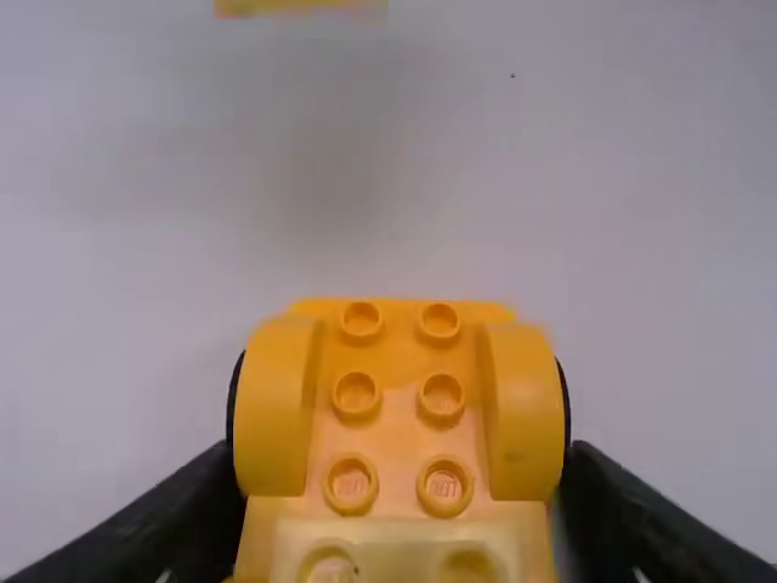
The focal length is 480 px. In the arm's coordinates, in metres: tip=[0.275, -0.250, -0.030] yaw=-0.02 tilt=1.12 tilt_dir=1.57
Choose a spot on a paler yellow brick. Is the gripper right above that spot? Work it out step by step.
Paler yellow brick: pixel (396, 548)
Spot straight below the gripper: (401, 468)
Gap right in the image ≈ 0.000 m
Gap up in the image ≈ -0.017 m
Image right, in the arm's axes = (cos(yaw), sin(yaw)) = (cos(-0.02), sin(-0.02)) = (1.000, -0.020)
Image up, in the arm's axes = (-sin(yaw), cos(yaw)) = (0.020, 1.000)
Move = gap right × image right + gap up × image up = 0.000 × (1.000, -0.020) + (-0.017) × (0.020, 1.000) = (0.000, -0.017) m
Goal = tip + move = (0.275, -0.250) + (0.000, -0.017) = (0.275, -0.267) m
Distance to move = √(0.000² + (-0.017)²) = 0.017 m
Lined up (within 0.02 m)? 0.017 < 0.02, so yes
